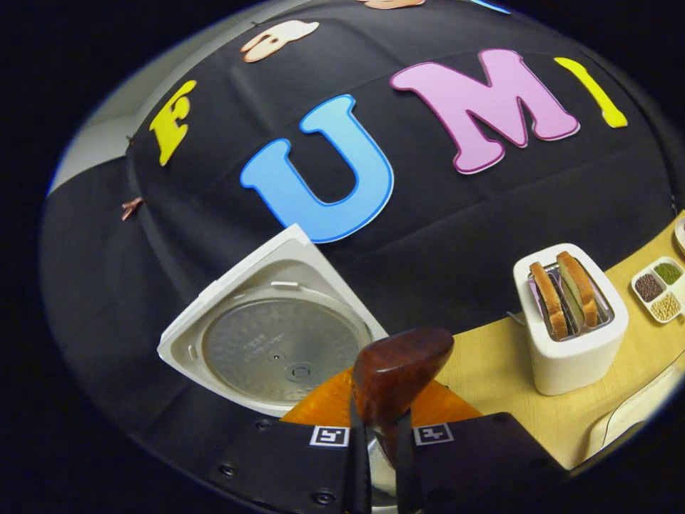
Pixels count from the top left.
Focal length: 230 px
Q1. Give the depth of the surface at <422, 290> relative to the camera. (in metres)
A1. 0.485 m

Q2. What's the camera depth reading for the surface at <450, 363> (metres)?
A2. 0.375 m

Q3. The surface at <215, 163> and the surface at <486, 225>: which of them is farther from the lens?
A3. The surface at <215, 163>

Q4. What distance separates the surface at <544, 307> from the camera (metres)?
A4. 0.190 m

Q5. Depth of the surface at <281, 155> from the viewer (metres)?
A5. 0.435 m

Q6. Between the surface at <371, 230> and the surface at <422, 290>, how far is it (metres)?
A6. 0.189 m

